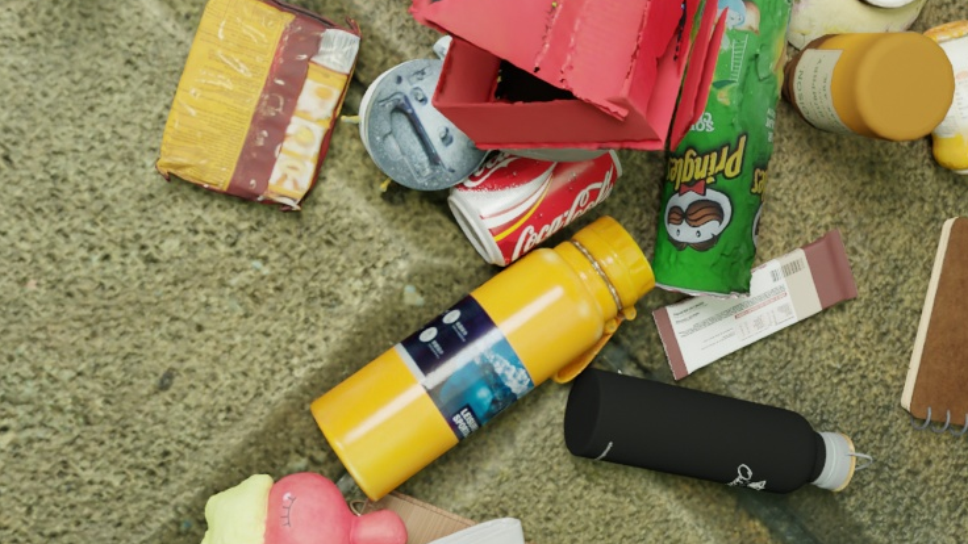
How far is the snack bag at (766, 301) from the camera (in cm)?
88.3
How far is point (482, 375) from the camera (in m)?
0.761
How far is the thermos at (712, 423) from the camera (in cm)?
86.1
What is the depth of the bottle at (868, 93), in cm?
80.3
